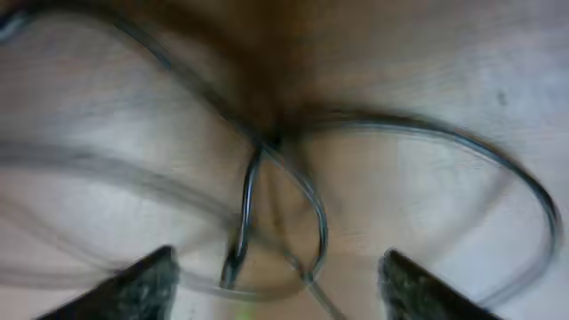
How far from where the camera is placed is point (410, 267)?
8.1 cm

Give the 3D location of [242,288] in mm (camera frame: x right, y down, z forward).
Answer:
(-26, 78, 175)

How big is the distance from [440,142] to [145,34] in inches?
3.94

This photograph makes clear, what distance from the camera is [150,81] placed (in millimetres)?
84

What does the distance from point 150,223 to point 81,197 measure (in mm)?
29

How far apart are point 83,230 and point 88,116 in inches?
2.70

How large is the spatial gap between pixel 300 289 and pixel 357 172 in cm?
10.2

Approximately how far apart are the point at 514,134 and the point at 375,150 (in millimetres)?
49

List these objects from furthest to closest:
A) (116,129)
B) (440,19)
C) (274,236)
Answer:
(274,236)
(116,129)
(440,19)

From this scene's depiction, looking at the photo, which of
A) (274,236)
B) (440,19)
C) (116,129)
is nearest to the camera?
(440,19)

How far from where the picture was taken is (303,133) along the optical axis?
0.324ft

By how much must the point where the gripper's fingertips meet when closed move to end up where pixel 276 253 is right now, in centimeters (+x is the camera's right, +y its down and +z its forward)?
(-0.3, 1.4, 5.4)

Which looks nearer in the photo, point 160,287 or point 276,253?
point 160,287

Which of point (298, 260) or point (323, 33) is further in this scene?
point (298, 260)

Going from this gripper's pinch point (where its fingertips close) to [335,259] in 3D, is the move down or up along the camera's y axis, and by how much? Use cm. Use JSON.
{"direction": "down", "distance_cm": 1.8}

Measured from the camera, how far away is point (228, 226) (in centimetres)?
13.2

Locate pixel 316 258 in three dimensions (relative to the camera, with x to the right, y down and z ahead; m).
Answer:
(0.016, 0.051, 0.152)

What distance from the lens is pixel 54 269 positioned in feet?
0.508

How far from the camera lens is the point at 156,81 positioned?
0.277 feet

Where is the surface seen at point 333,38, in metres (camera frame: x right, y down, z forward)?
(0.013, -0.033, 0.078)

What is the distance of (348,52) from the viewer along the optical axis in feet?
0.265

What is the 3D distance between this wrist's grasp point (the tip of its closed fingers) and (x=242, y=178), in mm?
35

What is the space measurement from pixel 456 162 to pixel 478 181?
18mm

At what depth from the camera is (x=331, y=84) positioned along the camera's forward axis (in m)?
0.087

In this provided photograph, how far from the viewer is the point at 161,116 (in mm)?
92

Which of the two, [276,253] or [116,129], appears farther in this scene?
[276,253]

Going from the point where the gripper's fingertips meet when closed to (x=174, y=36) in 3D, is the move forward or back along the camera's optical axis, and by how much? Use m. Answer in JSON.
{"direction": "back", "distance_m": 0.019}
